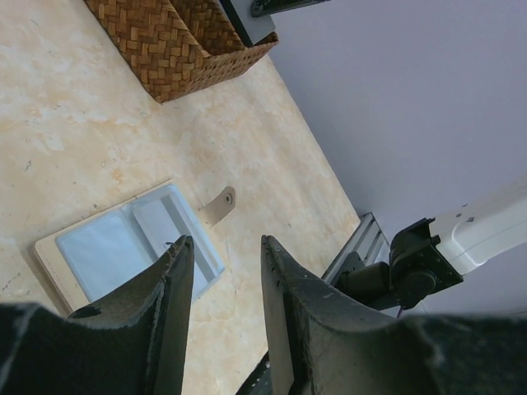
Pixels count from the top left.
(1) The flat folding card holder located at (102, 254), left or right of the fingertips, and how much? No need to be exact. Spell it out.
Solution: eighty-seven millimetres left
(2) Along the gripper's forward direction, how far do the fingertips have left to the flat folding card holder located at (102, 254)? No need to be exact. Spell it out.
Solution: forty-eight millimetres
